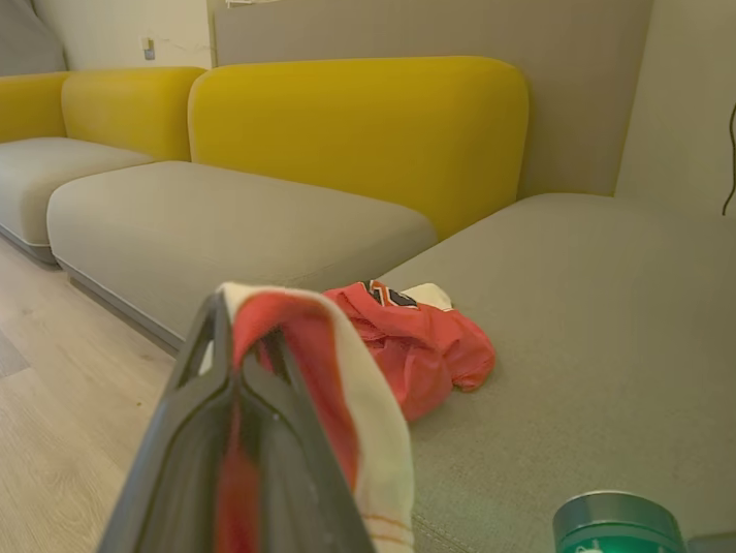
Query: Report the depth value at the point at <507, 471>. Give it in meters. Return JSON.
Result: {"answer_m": 0.501}
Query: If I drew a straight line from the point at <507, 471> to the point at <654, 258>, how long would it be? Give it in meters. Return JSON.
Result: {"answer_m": 0.603}
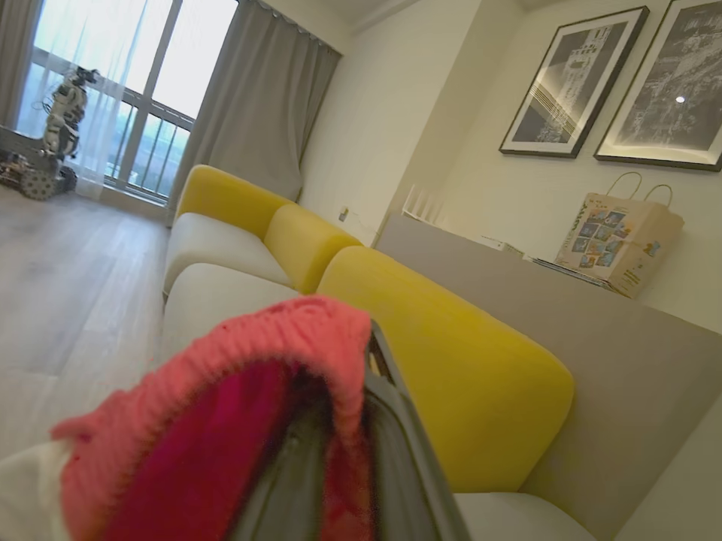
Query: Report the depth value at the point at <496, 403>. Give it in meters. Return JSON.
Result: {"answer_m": 0.850}
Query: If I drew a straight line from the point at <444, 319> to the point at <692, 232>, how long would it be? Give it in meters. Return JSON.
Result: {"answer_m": 0.780}
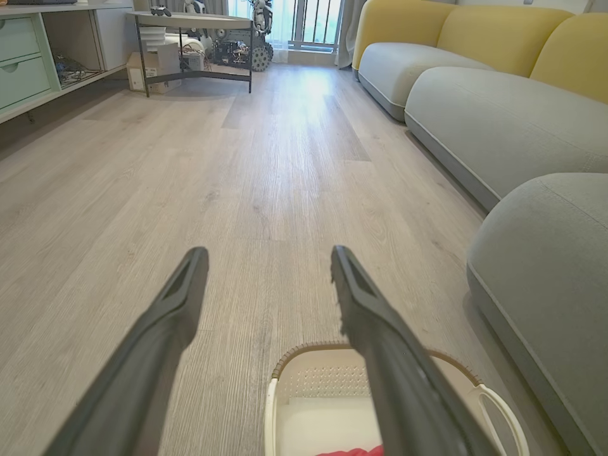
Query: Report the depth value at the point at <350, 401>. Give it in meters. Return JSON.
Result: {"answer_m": 0.502}
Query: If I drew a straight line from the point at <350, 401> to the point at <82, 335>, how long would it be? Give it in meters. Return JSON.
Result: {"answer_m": 0.530}
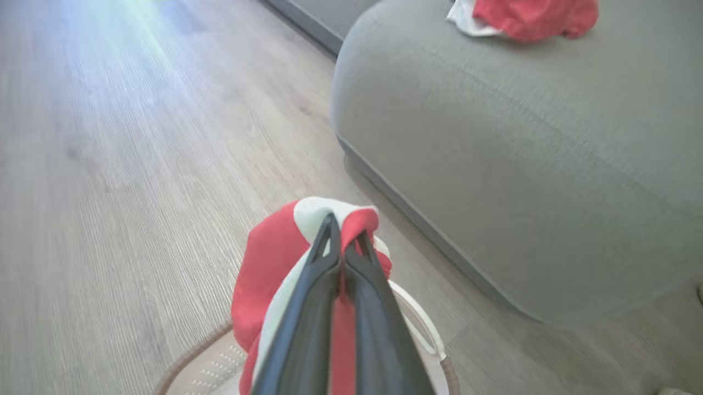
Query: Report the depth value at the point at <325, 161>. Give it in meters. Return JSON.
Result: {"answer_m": 0.667}
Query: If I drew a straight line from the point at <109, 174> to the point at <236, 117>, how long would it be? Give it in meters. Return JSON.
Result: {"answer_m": 0.315}
